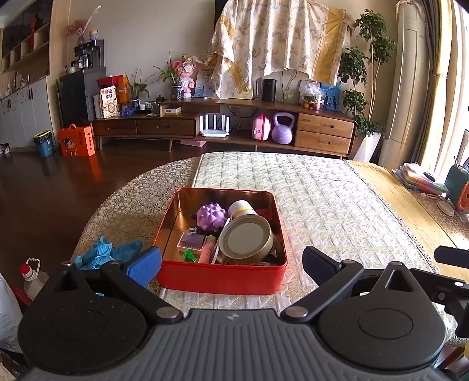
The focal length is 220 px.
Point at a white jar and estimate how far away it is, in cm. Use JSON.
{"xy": [242, 207], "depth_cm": 38.2}
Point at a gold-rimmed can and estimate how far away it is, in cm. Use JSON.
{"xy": [246, 239], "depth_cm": 30.2}
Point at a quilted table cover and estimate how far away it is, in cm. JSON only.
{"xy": [322, 199], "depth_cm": 51.0}
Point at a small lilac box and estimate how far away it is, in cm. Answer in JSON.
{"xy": [192, 242], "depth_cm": 34.6}
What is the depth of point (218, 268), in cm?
25.9
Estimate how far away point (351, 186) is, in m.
0.574
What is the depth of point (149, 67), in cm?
181.1
